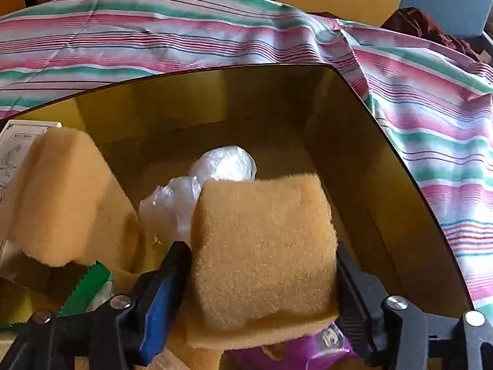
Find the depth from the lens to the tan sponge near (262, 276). About 9.2 cm from the camera.
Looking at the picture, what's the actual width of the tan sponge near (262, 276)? I'd say 5.1 cm.
